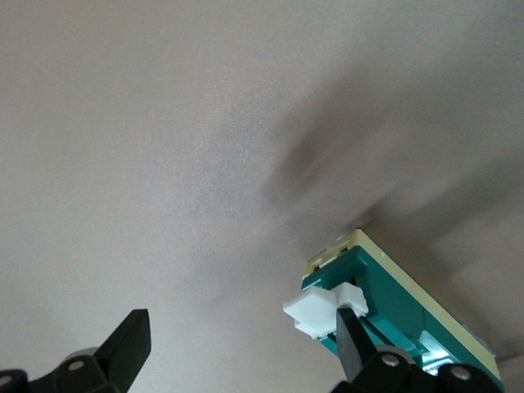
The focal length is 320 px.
| planar TCP move to the white lever | Right: 1.5in / up: 0.3in. |
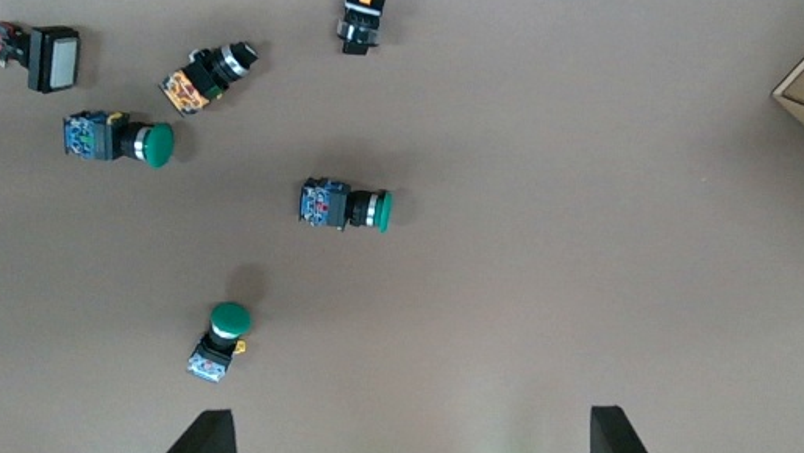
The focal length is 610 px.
| planar TCP move to the green-capped push-buttons @ [347, 208] | Left: 3.1in / up: 0.3in. |
